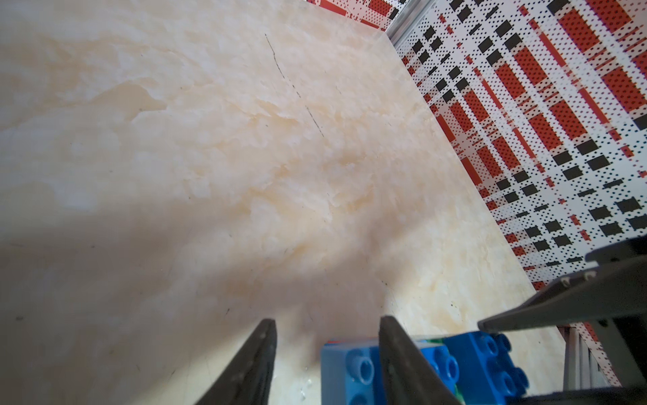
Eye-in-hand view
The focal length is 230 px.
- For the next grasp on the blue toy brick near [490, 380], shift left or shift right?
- right
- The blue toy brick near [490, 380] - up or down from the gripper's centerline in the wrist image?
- down
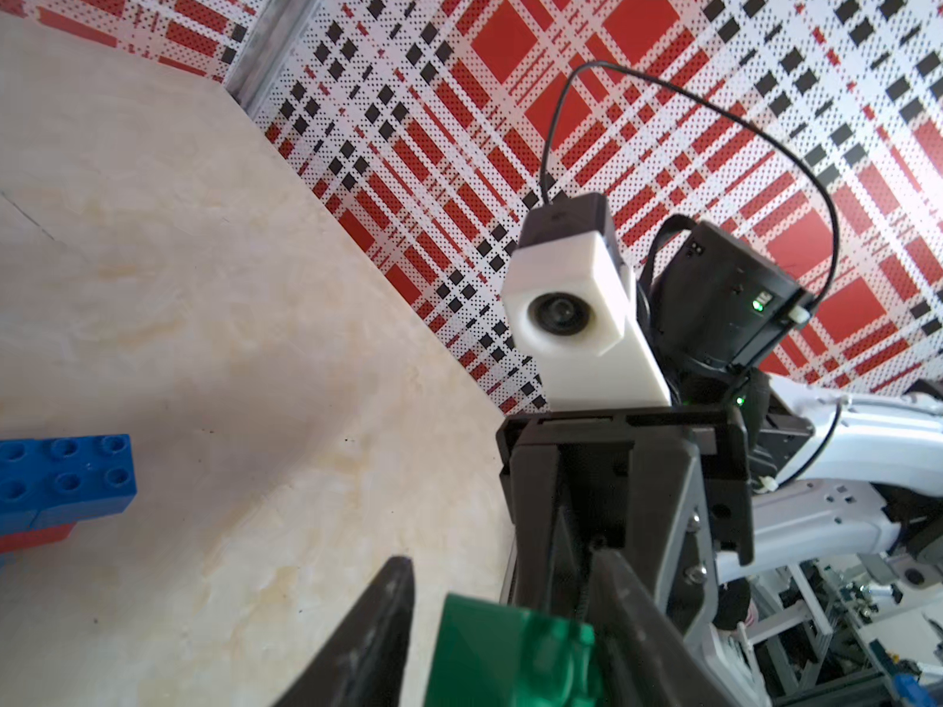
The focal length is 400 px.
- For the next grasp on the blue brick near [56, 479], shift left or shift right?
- left
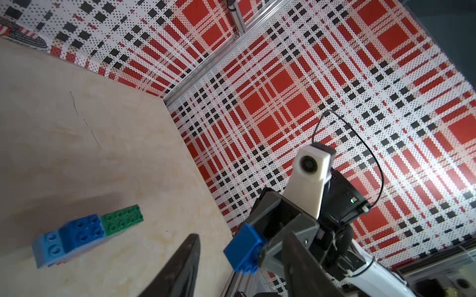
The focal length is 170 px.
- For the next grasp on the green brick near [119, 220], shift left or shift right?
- left
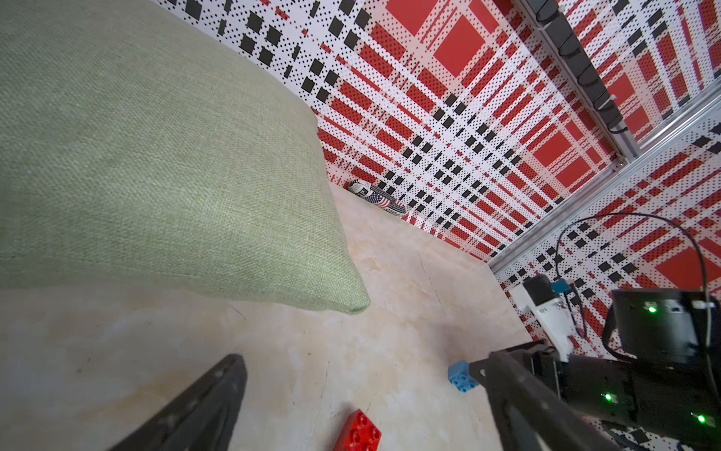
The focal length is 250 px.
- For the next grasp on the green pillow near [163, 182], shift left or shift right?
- left
